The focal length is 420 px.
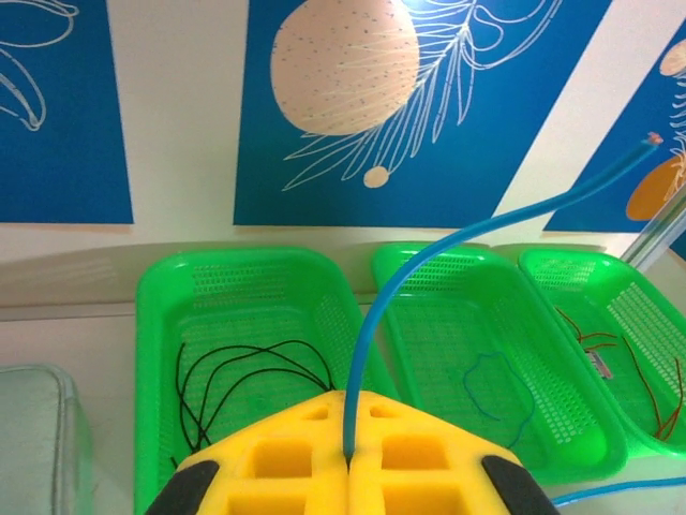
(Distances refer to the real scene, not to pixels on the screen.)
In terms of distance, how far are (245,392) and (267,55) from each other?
1.297 ft

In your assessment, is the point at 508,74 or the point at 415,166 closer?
the point at 508,74

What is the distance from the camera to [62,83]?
40.8cm

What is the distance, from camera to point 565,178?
67.9 centimetres

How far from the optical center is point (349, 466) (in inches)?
2.49

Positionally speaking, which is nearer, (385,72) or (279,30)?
(279,30)

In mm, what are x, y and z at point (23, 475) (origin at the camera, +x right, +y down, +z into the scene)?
(-265, 181, 346)

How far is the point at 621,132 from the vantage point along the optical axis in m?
0.639

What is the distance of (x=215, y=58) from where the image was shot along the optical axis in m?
0.428

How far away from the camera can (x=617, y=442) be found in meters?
0.492

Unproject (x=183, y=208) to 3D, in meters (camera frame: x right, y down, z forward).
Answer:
(-0.206, -0.062, 0.541)

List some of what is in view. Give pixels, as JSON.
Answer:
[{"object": "thin blue-grey cable", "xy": [495, 388]}, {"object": "blue cable", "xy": [428, 254]}]

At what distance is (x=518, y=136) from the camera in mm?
596

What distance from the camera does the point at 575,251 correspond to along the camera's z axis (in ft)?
2.569

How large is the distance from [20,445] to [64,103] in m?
0.323

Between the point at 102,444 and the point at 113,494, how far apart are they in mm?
56

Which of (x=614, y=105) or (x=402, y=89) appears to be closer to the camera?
(x=402, y=89)

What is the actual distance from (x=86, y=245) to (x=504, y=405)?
61.2 centimetres
